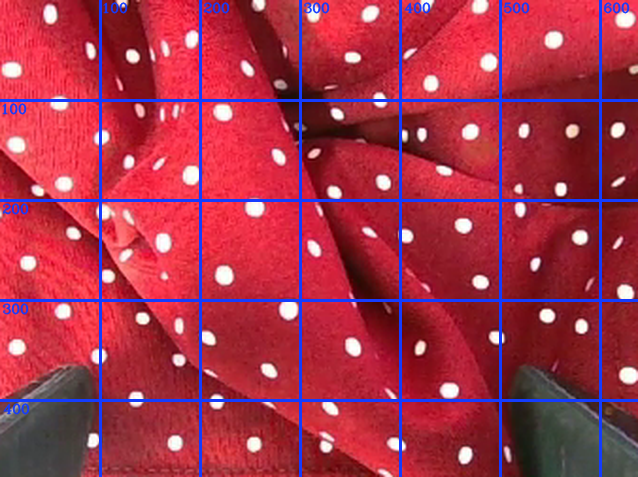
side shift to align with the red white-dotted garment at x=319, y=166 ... 0.4 cm right
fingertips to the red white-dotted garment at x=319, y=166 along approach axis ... 2.8 cm
